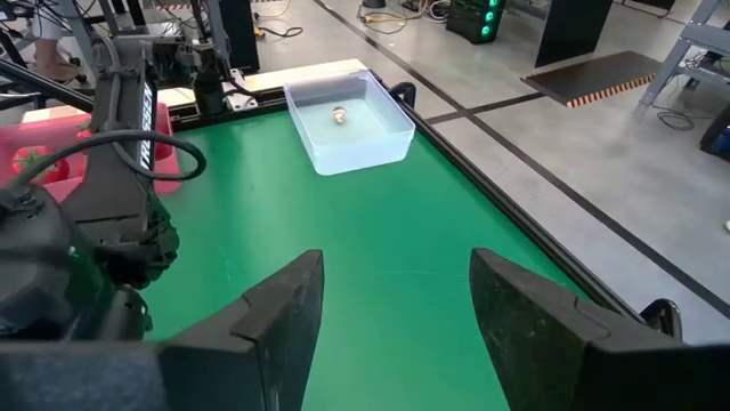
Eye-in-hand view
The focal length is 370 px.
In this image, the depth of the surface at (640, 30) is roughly 13 feet.
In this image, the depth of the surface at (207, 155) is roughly 2 feet.
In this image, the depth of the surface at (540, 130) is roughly 8 feet.
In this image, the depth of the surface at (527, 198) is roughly 6 feet.
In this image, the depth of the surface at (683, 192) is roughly 7 feet.
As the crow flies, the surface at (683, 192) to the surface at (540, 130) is 3 feet.
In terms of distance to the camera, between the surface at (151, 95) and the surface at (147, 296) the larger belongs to the surface at (147, 296).
